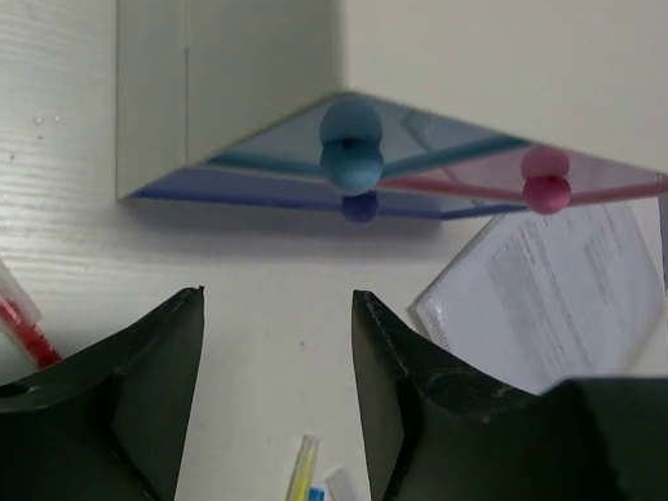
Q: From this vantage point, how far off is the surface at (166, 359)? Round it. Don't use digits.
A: Eleven centimetres.
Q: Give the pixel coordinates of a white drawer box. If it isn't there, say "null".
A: (511, 47)
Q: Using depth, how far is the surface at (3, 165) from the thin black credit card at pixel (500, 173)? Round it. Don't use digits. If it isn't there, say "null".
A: null
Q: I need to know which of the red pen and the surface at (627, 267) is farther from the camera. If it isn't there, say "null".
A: The surface at (627, 267).
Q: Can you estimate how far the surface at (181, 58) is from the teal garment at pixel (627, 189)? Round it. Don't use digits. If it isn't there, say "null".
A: null
